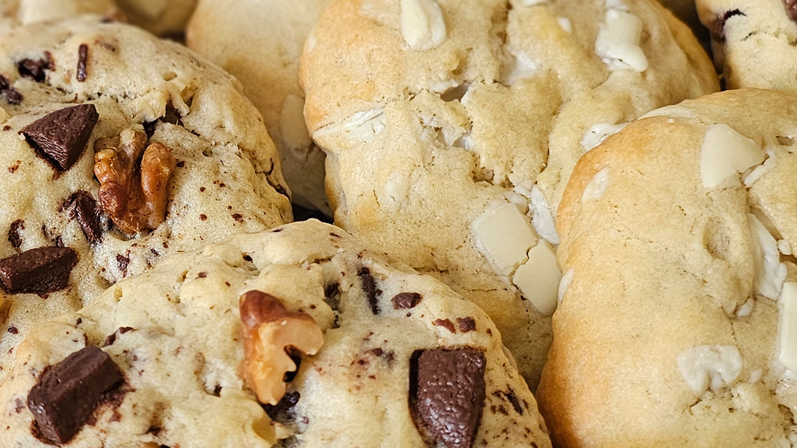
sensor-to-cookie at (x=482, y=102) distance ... 9.6 inches
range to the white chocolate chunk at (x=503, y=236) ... 9.3 inches
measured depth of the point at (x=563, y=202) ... 9.3 inches
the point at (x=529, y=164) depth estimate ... 9.6 inches
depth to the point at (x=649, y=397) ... 8.4 inches
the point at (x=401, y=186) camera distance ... 9.5 inches
